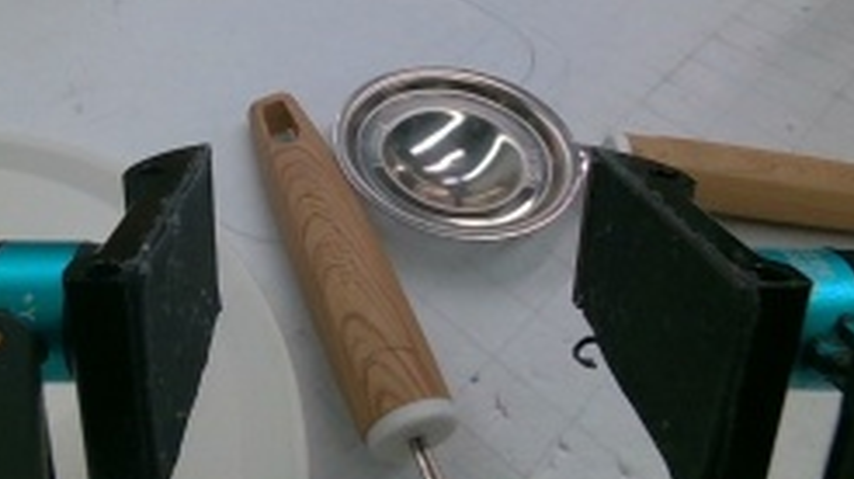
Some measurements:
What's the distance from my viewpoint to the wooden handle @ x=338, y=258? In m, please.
0.184 metres
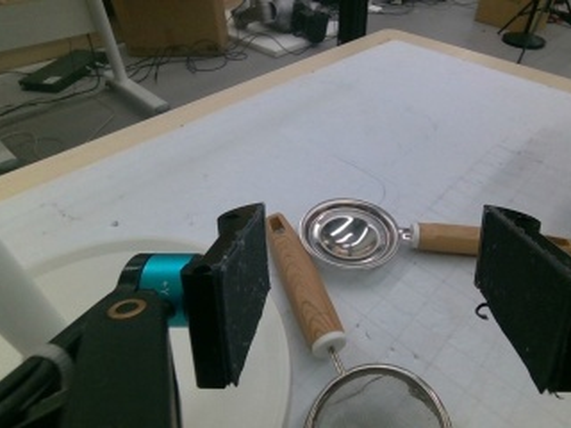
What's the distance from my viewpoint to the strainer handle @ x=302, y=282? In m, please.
0.235 metres
